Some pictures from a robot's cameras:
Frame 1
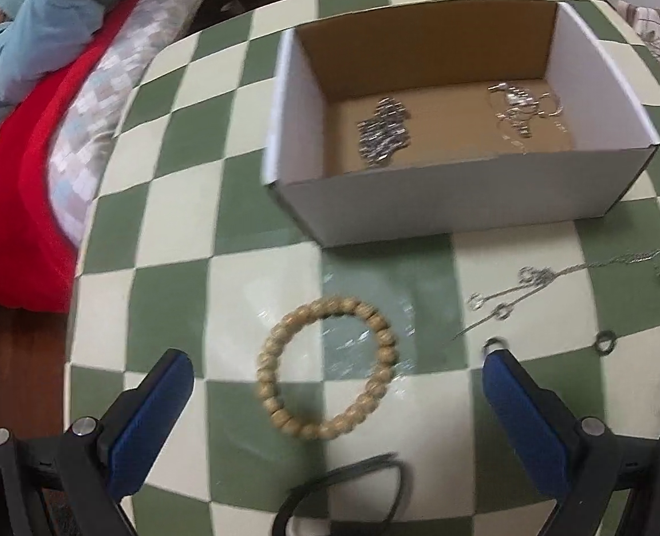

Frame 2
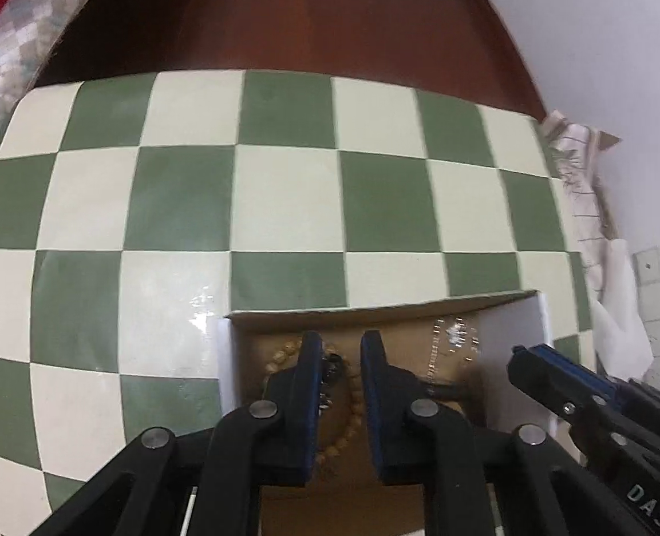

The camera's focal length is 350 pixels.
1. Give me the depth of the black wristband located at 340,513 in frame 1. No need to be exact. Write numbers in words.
one hundred fifty-four millimetres
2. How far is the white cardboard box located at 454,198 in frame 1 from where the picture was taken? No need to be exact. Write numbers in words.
one hundred fifty millimetres
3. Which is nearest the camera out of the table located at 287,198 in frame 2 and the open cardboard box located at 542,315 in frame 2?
the open cardboard box
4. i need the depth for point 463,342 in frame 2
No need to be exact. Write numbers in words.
two hundred thirty-nine millimetres
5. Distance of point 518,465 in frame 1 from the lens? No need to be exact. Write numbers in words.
one hundred thirty-eight millimetres
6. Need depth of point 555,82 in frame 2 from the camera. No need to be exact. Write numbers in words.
eight hundred nineteen millimetres
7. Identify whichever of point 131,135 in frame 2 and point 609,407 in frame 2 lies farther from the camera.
point 131,135 in frame 2
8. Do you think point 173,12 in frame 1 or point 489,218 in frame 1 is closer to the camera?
point 489,218 in frame 1
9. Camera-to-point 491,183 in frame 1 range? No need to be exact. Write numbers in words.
one hundred thirty-six millimetres
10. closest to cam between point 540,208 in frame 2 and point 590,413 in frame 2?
point 590,413 in frame 2
